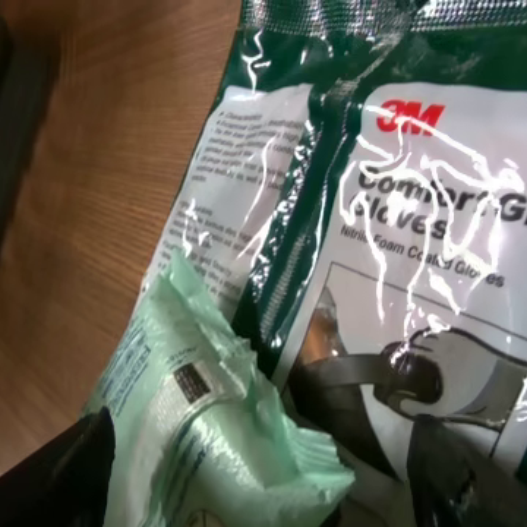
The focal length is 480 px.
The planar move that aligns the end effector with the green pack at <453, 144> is two inches to the right and two inches up.
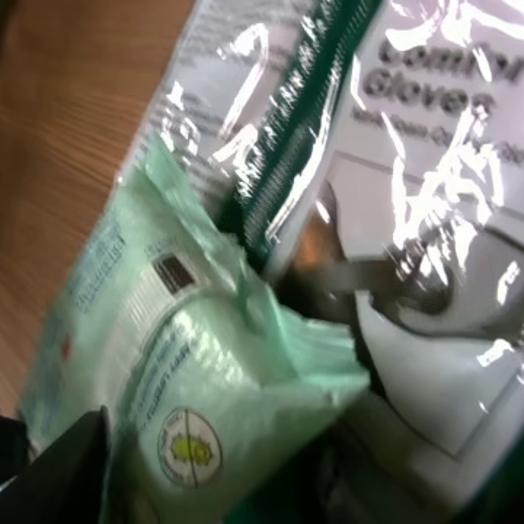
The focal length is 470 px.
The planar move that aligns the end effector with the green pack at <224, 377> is zero inches to the right and one inch up.
